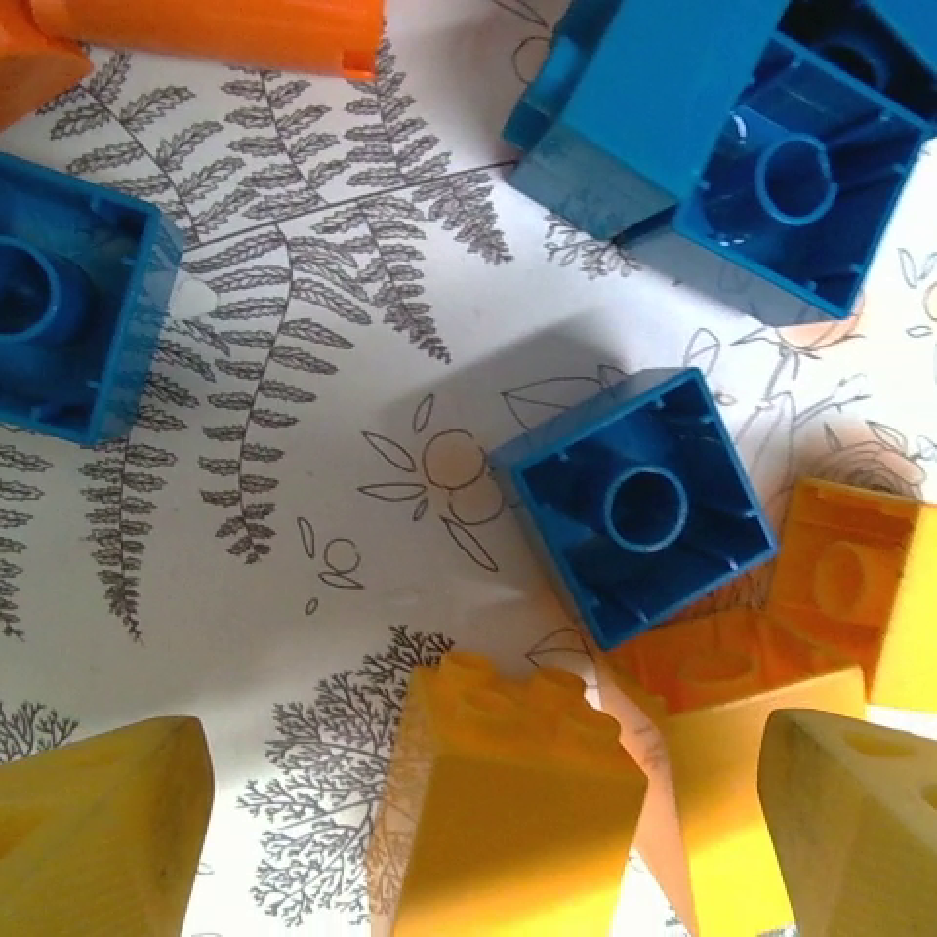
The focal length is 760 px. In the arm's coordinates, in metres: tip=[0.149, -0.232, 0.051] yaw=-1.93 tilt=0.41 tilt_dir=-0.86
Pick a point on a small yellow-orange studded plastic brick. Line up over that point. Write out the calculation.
Small yellow-orange studded plastic brick: pixel (504, 809)
Where the gripper would land: (464, 703)
Offset right in the picture ≈ 0.005 m
Offset up in the picture ≈ -0.013 m
Picture right, in the arm's axes = (cos(yaw), sin(yaw)) = (cos(-1.93), sin(-1.93)) = (-0.352, -0.936)
Picture up, in the arm's axes = (-sin(yaw), cos(yaw)) = (0.936, -0.352)
Move = offset right × picture right + offset up × picture up = 0.005 × (-0.352, -0.936) + (-0.013) × (0.936, -0.352) = (-0.014, 0.000) m
New position = tip + move = (0.149, -0.232) + (-0.014, 0.000) = (0.135, -0.232) m
Length of the move = √((-0.014)² + 0.000²) = 0.014 m
Lined up before moving (within 0.02 m)? 0.014 < 0.02, so yes
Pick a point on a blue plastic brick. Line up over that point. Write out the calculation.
Blue plastic brick: pixel (641, 508)
Where the gripper would land: (464, 703)
Offset right in the picture ≈ 0.030 m
Offset up in the picture ≈ 0.025 m
Picture right, in the arm's axes = (cos(yaw), sin(yaw)) = (cos(-1.93), sin(-1.93)) = (-0.352, -0.936)
Picture up, in the arm's axes = (-sin(yaw), cos(yaw)) = (0.936, -0.352)
Move = offset right × picture right + offset up × picture up = 0.030 × (-0.352, -0.936) + 0.025 × (0.936, -0.352) = (0.013, -0.037) m
New position = tip + move = (0.149, -0.232) + (0.013, -0.037) = (0.162, -0.269) m
Length of the move = √(0.013² + (-0.037)²) = 0.039 m
Lined up before moving (within 0.02 m)? 0.039 ≥ 0.02, so no
